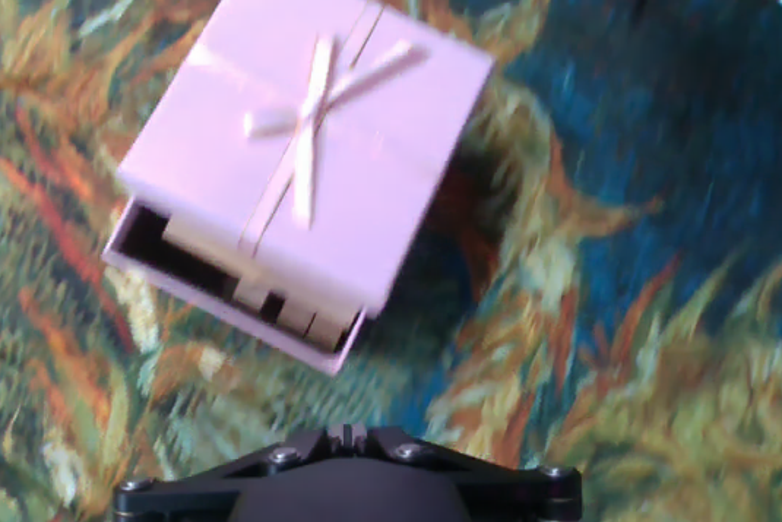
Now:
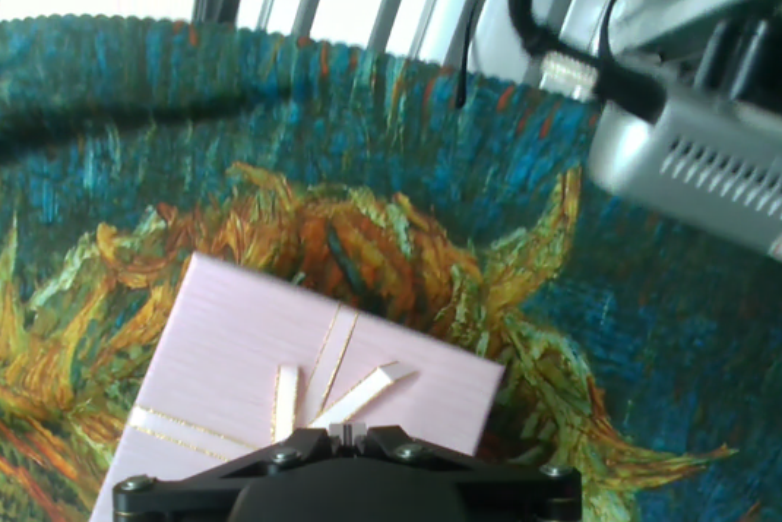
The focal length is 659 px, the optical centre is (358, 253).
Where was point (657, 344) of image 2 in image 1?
[605, 109]
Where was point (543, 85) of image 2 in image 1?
out of view
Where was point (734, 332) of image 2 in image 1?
[664, 103]
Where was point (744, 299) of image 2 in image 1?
[672, 76]
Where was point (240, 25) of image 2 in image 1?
out of view
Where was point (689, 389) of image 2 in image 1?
[628, 148]
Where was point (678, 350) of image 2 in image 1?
[622, 115]
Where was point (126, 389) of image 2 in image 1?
hidden
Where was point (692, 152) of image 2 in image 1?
out of view
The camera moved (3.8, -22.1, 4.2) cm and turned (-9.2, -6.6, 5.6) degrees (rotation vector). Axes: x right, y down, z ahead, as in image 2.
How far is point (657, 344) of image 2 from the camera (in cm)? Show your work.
In image 1: (605, 109)
Lens distortion: small
With the camera's turn undone = (605, 109) rotated by (9.2, 6.6, -5.6) degrees = (690, -49)
Disparity in y = -49 - 344 = -393 px
Pixels from centre = -49 - 253 = -302 px
Depth = (focal length * move down - pixels from centre * move ahead) / disparity = (659 * (-22.1) - (-302) * 4.2) / (-393) = (-14563.9 - (-1268.4)) / (-393) = -13295.5 / (-393) = 33.8 cm
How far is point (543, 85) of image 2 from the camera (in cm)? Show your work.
In image 1: out of view, so can't triangulate
Depth by eye: about 32.4 cm
